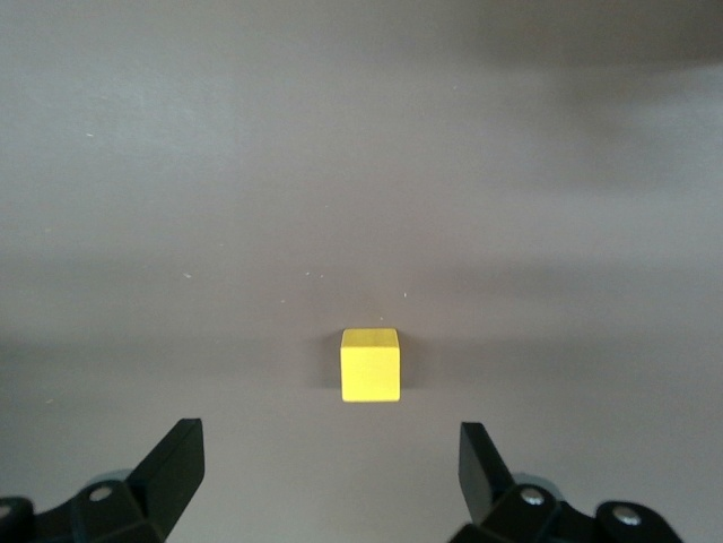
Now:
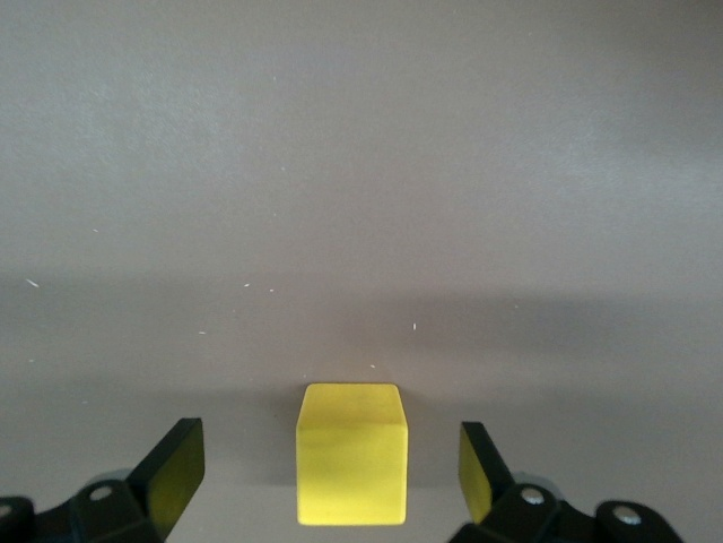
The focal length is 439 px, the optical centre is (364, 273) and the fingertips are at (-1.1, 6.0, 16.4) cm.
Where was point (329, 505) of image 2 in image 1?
[358, 391]
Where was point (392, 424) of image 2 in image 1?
[392, 348]
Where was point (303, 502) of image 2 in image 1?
[344, 389]
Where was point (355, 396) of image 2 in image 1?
[371, 334]
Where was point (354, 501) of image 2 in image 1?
[372, 388]
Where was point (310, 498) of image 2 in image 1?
[348, 387]
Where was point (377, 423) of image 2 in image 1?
[384, 347]
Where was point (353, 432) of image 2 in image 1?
[370, 353]
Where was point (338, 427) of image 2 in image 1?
[361, 349]
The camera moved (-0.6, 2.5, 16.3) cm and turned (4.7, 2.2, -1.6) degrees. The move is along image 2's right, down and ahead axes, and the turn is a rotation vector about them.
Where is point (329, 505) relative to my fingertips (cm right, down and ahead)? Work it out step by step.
In image 1: (358, 391)
Lens distortion: small
Corrected for the turn = (358, 391) rotated by (-4.7, -2.2, 1.6) degrees = (337, 430)
Disparity in y = 430 − 505 = -75 px
Pixels from centre = 430 − 273 = 157 px
Depth = (focal length × move down − pixels from centre × move ahead) / disparity = (439 × 2.5 − 157 × 16.3) / (-75) = (1097.5 − 2559.1) / (-75) = -1461.6 / (-75) = 19.5 cm
Right of the camera = (x − centre x) × depth / focal length = (329 − 364) × 19.5 / 439 = -1.6 cm
Down from the camera = (y − centre y) × depth / focal length = (505 − 273) × 19.5 / 439 = 10.3 cm
Offset = (right, down, depth) − fingertips = (-1.6, 10.3, 19.5) − (-1.1, 6.0, 16.4) = (-0.5, 4.3, 3.1) cm
Between the fingers? no
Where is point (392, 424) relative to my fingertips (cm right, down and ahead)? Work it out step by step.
In image 1: (392, 348)
Lens distortion: small
Corrected for the turn = (392, 348) rotated by (-4.7, -2.2, 1.6) degrees = (373, 386)
Disparity in y = 386 − 424 = -38 px
Pixels from centre = 386 − 273 = 113 px
Depth = (focal length × move down − pixels from centre × move ahead) / disparity = (439 × 2.5 − 113 × 16.3) / (-38) = (1097.5 − 1841.9) / (-38) = -744.4 / (-38) = 19.6 cm
Right of the camera = (x − centre x) × depth / focal length = (392 − 364) × 19.6 / 439 = 1.3 cm
Down from the camera = (y − centre y) × depth / focal length = (424 − 273) × 19.6 / 439 = 6.7 cm
Offset = (right, down, depth) − fingertips = (1.3, 6.7, 19.6) − (-1.1, 6.0, 16.4) = (2.4, 0.7, 3.2) cm
Between the fingers? no
